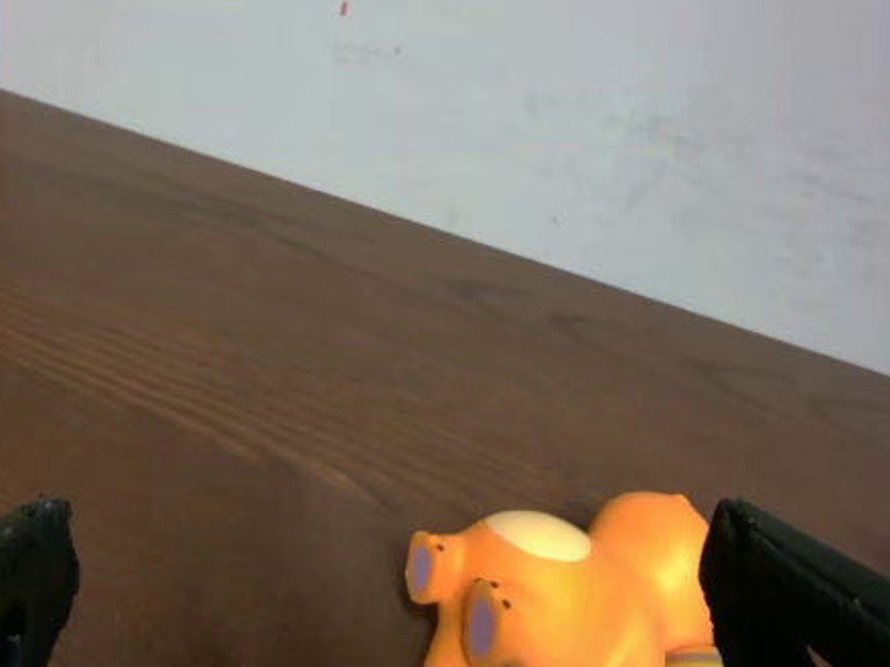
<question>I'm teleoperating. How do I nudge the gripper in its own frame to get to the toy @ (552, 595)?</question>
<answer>Right 5.8 cm, down 10.9 cm, forward 8.1 cm.</answer>
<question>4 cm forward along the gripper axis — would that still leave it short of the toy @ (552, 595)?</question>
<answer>Yes.</answer>
